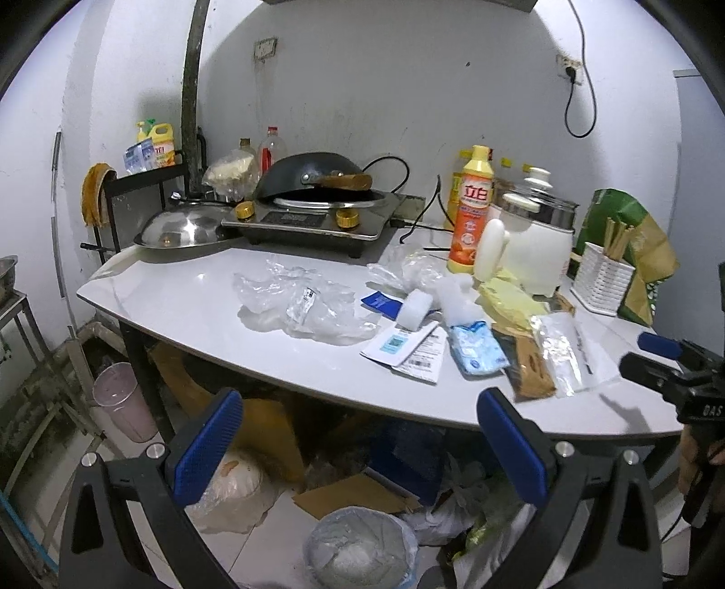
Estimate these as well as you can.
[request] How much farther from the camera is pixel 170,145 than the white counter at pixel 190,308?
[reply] 0.351 m
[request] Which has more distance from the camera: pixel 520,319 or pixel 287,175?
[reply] pixel 287,175
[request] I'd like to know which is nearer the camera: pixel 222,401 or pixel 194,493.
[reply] pixel 194,493
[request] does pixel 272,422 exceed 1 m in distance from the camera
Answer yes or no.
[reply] no
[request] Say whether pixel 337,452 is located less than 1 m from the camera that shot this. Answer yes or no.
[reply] yes
